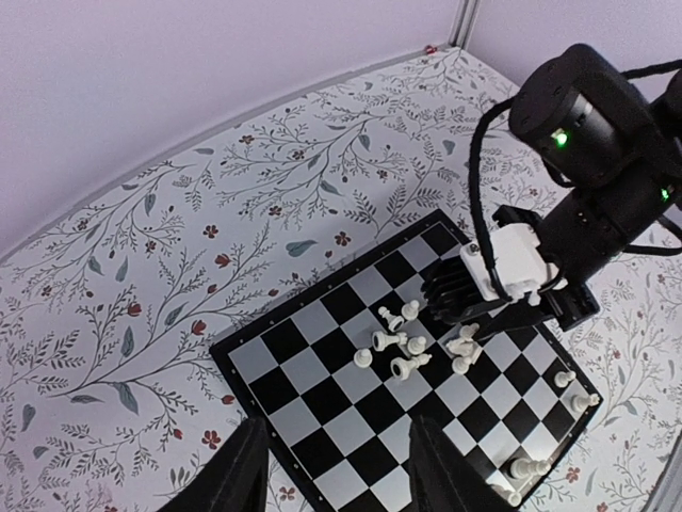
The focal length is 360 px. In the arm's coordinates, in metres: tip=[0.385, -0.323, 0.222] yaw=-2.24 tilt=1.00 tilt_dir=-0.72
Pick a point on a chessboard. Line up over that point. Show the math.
Chessboard: at (339, 418)
Where the gripper would land: (319, 445)
Gap right in the image ≈ 0.016 m
Gap up in the image ≈ 0.023 m
Image right, in the arm's axes = (cos(yaw), sin(yaw)) = (cos(-2.24), sin(-2.24)) = (-0.620, -0.784)
Image up, in the arm's axes = (-sin(yaw), cos(yaw)) = (0.784, -0.620)
Move = gap right × image right + gap up × image up = 0.016 × (-0.620, -0.784) + 0.023 × (0.784, -0.620) = (0.008, -0.027) m
Goal = tip + move = (0.385, -0.323) + (0.008, -0.027) = (0.393, -0.350) m
Distance to move = √(0.008² + (-0.027)²) = 0.028 m
Lined up before the move (within 0.02 m)? 0.028 ≥ 0.02, so no
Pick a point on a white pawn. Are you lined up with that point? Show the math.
White pawn: at (565, 378)
Where the gripper would land: (319, 445)
Gap right in the image ≈ 0.237 m
Gap up in the image ≈ 0.044 m
Image right, in the arm's axes = (cos(yaw), sin(yaw)) = (cos(-2.24), sin(-2.24)) = (-0.620, -0.784)
Image up, in the arm's axes = (-sin(yaw), cos(yaw)) = (0.784, -0.620)
Move = gap right × image right + gap up × image up = 0.237 × (-0.620, -0.784) + 0.044 × (0.784, -0.620) = (-0.112, -0.213) m
Goal = tip + move = (0.385, -0.323) + (-0.112, -0.213) = (0.273, -0.536) m
Distance to move = √((-0.112)² + (-0.213)²) = 0.241 m
Lined up (within 0.02 m)? 0.241 ≥ 0.02, so no
